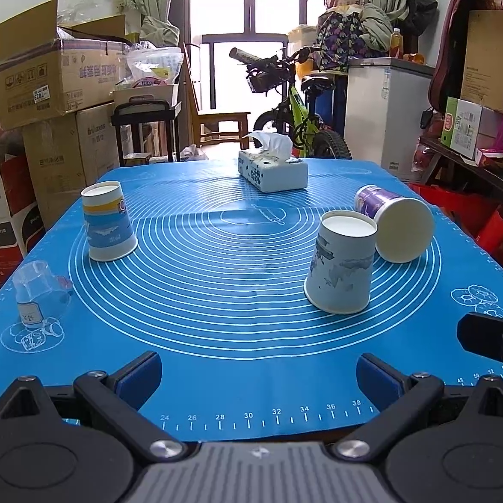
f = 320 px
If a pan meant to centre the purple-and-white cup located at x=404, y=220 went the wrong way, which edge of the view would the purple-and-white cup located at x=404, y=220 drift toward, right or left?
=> Right
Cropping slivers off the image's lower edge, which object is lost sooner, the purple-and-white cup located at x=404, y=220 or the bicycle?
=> The purple-and-white cup
